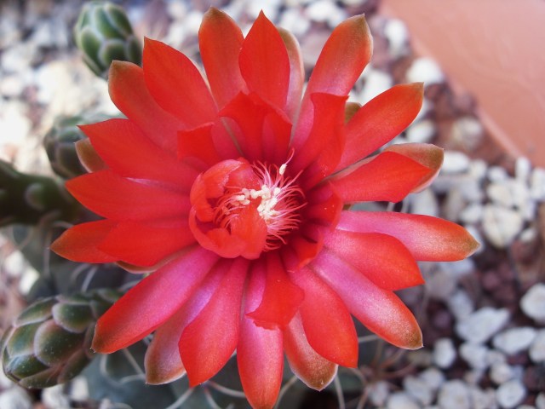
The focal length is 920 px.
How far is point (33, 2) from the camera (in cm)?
19.6
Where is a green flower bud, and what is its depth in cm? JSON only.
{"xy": [66, 144], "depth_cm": 12.5}
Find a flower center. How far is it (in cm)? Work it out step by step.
Position in the image: (245, 208)
Opposite edges: (190, 216), (304, 198)
Span in the image = sqrt((304 - 190)^2 + (216 - 198)^2) = 115 px
Physical span: about 1.4 cm
Depth = focal length * physical span / span in the image = 920 * 1.4 / 115 = 11.2 cm
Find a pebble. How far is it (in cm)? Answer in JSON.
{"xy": [482, 325], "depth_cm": 15.0}
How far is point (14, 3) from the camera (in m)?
0.196
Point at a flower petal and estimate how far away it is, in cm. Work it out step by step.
Position in the image: (415, 233)
Opposite edges: (341, 215), (477, 247)
Span in the image = sqrt((477 - 341)^2 + (247 - 215)^2) = 140 px
Physical span: about 1.6 cm
Depth = focal length * physical span / span in the image = 920 * 1.6 / 140 = 10.5 cm
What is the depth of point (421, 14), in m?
0.167
